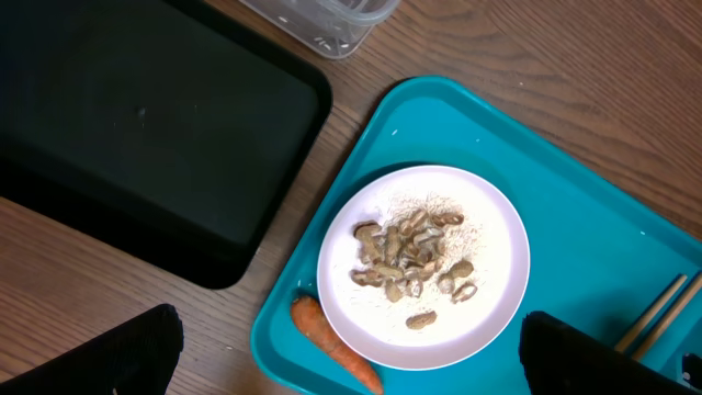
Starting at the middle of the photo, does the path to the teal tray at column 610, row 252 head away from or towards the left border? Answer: Away from.
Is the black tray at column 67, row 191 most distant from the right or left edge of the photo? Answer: Right.
